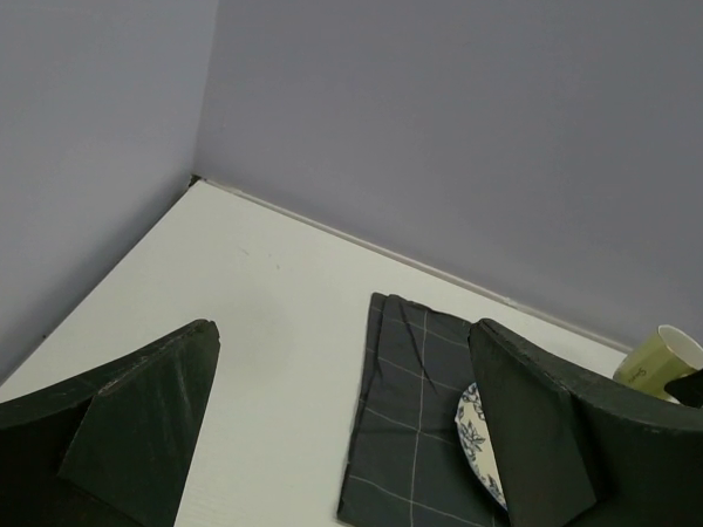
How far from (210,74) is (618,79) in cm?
58.9

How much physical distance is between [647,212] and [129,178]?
0.77 m

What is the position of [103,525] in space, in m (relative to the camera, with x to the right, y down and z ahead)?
(-0.046, 0.049, 0.085)

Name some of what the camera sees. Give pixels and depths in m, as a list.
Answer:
- mug [657, 357]: 0.607 m
- cloth [411, 431]: 0.533 m

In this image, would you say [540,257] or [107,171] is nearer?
[107,171]

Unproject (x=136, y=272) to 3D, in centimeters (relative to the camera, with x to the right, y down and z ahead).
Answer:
(-26.7, 1.1, 57.3)

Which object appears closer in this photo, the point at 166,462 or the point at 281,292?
the point at 166,462

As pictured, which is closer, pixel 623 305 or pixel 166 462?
pixel 166 462

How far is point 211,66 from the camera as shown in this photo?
2.295 ft

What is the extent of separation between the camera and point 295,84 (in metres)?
0.70

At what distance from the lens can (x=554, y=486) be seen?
0.280 ft

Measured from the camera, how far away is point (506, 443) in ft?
0.37

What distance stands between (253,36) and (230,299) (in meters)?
0.38

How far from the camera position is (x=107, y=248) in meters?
0.59

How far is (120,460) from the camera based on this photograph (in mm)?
90

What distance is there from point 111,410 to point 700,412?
103 mm

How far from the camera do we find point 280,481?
0.44 m

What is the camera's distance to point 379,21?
2.069 feet
